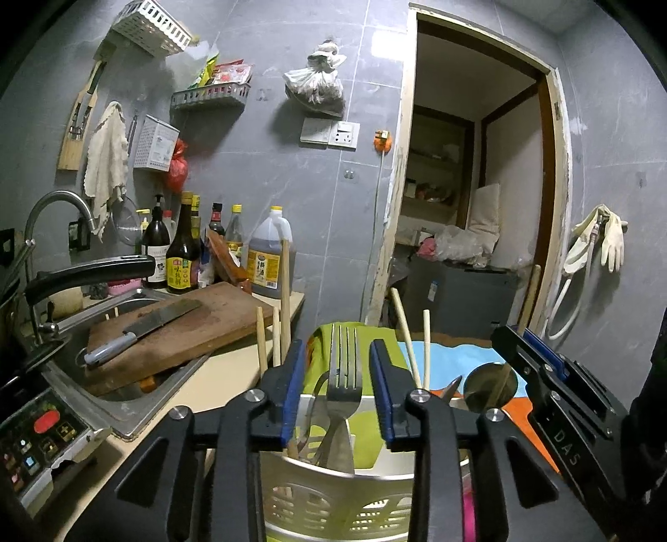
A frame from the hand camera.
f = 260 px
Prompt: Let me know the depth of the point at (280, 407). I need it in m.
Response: Relative to the camera, the point at (280, 407) sits at a depth of 0.075 meters.

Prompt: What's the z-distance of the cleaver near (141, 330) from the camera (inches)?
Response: The cleaver near (141, 330) has a depth from the camera of 13.8 inches.

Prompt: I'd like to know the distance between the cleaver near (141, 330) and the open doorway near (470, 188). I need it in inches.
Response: As the crow flies, the cleaver near (141, 330) to the open doorway near (470, 188) is 86.9 inches.

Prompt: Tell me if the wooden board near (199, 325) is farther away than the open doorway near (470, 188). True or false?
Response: false

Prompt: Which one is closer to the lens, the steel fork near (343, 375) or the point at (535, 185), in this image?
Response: The steel fork near (343, 375) and the point at (535, 185) differ in depth, and the closer of them is the steel fork near (343, 375).

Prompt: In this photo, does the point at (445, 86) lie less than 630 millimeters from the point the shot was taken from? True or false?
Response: false

